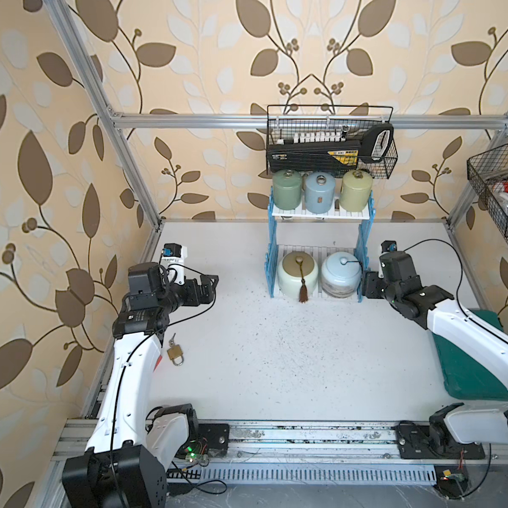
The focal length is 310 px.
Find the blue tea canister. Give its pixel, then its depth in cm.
(319, 190), 81.0 cm
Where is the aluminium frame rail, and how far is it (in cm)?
(111, 122), 93.2 cm
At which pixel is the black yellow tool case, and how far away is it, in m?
(350, 155), 0.835 m
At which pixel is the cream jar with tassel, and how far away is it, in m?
(297, 271), 0.928 m
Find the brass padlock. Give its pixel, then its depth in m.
(175, 352), 0.893 m
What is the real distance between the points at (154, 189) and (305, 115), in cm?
61.7
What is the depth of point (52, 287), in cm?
73.6
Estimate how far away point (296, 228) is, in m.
1.256
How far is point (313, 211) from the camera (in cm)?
87.0
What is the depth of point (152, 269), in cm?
60.3
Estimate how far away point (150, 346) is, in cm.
51.1
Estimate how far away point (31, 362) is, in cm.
66.7
